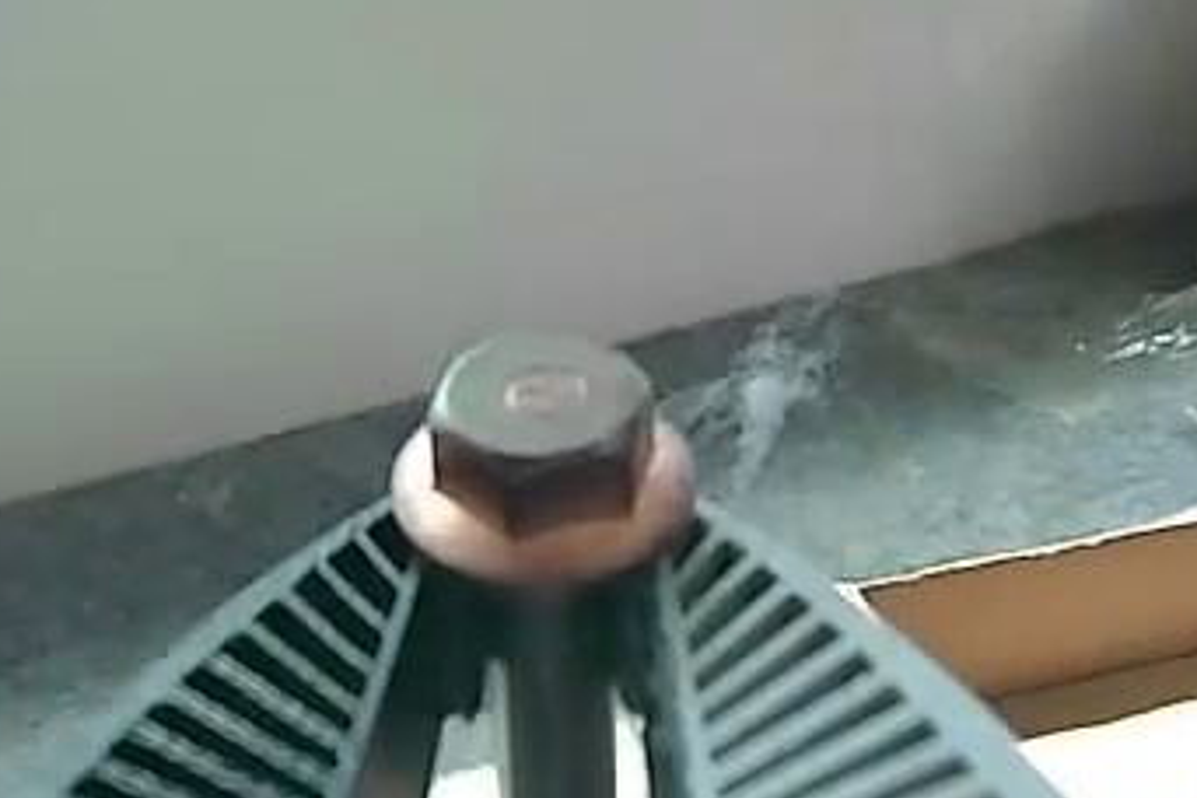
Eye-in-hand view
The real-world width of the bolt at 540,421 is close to 1.6 cm.
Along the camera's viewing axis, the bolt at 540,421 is 11.2 cm out.
